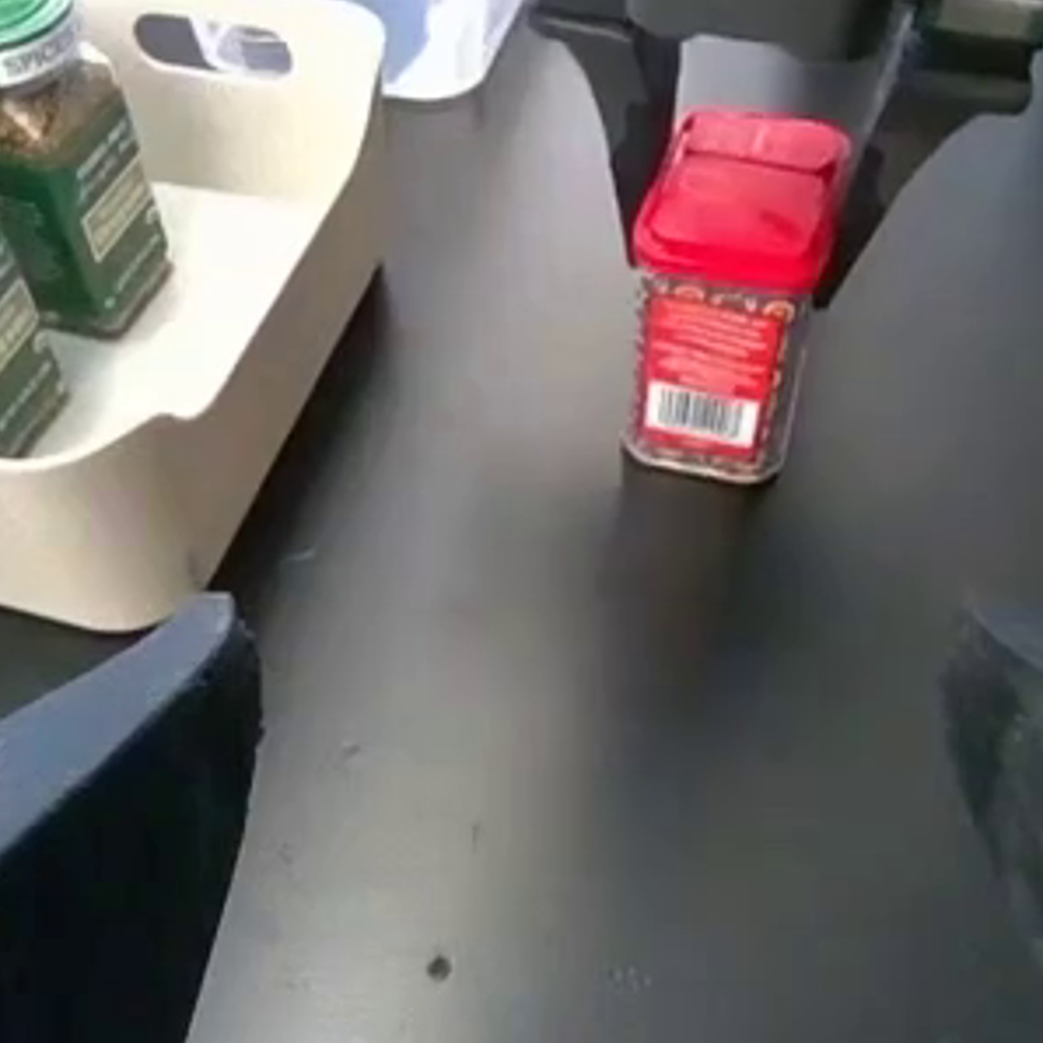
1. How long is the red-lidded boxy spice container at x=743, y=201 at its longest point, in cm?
about 9.8cm
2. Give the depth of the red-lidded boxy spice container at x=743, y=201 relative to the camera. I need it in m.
about 0.282m
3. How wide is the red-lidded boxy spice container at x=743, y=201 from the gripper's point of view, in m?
about 0.044m
